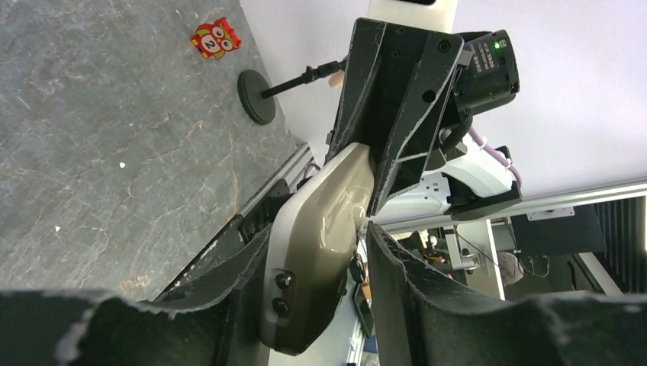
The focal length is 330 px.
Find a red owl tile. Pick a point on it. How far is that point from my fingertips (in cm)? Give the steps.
Where the fingertips would meet: at (323, 226), depth ≈ 14.9 cm
Red owl tile: at (217, 41), depth ≈ 53.0 cm
Forward = object depth - fingertip depth = 53.0 - 14.9 = 38.1 cm
Right of the fingertips ≈ -17.9 cm
Down from the fingertips ≈ -25.0 cm
Total distance = √(forward² + right² + down²) = √(38.1² + (-17.9)² + (-25.0)²) = 49.0 cm
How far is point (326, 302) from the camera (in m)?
0.104
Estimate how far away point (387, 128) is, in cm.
22.7
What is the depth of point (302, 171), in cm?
82.7
